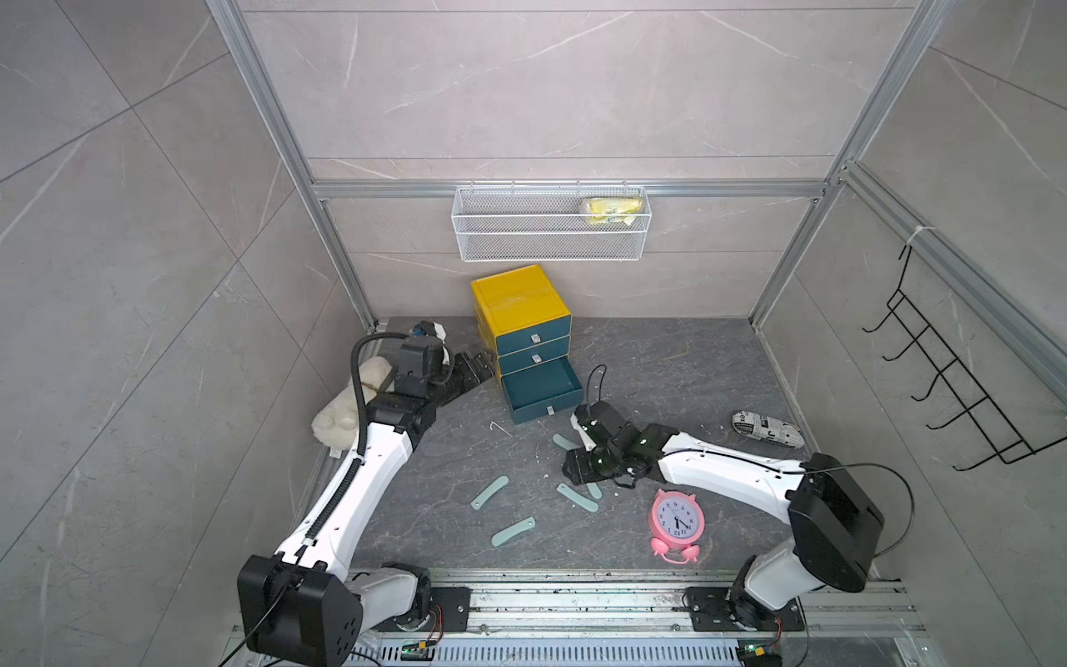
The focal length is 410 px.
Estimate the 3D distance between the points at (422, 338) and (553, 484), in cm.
48.3
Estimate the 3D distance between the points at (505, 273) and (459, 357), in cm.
39.1
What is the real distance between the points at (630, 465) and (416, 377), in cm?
34.5
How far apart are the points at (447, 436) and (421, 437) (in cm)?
42.9
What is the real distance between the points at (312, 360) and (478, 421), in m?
0.42
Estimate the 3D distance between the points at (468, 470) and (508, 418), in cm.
16.1
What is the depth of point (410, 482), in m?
0.91
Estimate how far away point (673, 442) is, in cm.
59.8
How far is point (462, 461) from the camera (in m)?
0.94
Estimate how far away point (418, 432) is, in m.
0.56
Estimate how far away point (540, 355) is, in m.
0.99
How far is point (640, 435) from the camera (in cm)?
64.9
